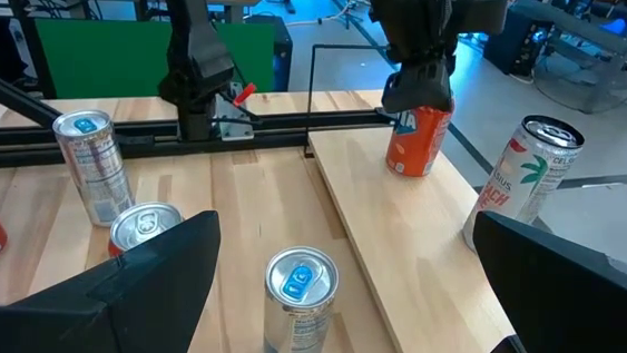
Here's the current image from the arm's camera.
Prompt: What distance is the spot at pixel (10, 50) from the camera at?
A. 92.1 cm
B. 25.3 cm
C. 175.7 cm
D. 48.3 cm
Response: C

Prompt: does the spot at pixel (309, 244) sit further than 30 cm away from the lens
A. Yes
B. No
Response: A

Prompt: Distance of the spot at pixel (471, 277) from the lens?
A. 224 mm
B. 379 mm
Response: B

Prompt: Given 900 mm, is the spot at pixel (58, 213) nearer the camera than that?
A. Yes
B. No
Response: A

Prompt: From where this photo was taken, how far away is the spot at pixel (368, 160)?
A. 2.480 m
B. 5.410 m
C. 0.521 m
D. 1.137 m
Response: C

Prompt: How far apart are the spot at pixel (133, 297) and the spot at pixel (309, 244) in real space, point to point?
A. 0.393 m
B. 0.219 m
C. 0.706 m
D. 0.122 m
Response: A

